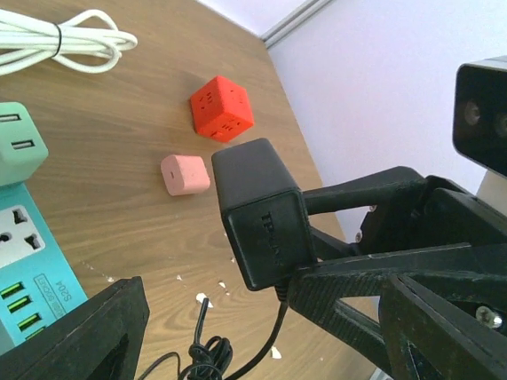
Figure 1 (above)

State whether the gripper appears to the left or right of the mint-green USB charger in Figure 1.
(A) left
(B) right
B
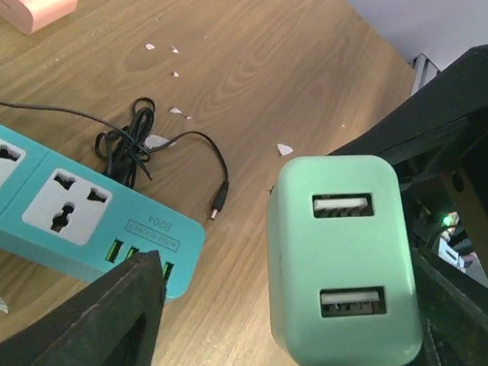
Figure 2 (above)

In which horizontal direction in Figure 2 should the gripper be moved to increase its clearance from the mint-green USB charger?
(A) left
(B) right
A
